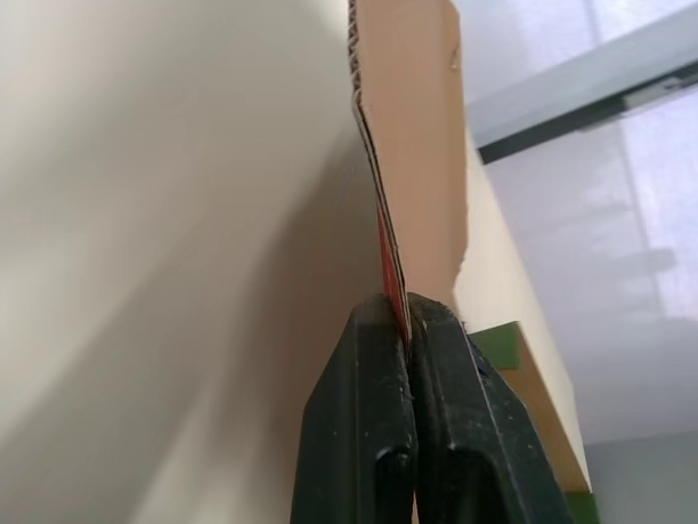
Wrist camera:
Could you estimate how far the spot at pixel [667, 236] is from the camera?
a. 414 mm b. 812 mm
b

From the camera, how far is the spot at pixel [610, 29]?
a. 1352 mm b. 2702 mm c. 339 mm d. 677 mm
d

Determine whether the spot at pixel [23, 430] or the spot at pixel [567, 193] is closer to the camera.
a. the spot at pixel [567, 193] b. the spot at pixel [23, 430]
b

